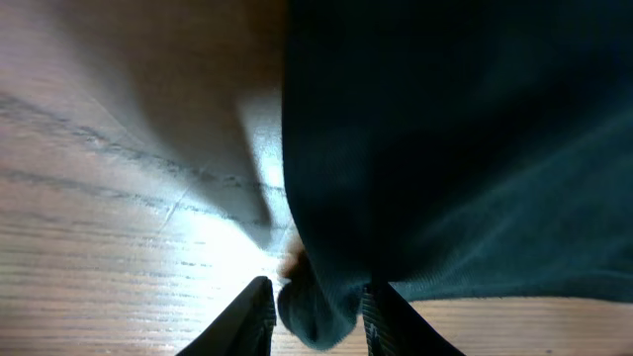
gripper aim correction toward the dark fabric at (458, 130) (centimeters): right 3.6, then up 4.8
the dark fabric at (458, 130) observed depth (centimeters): 8.0
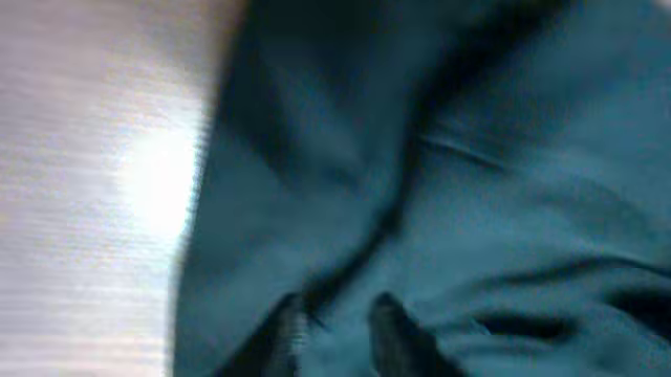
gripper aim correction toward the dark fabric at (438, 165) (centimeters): right 4.1, then up 2.0
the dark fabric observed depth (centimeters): 13.7
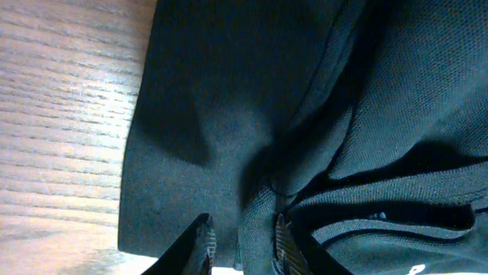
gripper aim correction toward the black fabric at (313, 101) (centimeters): right 2.8, then up 4.1
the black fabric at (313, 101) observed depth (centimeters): 9.9
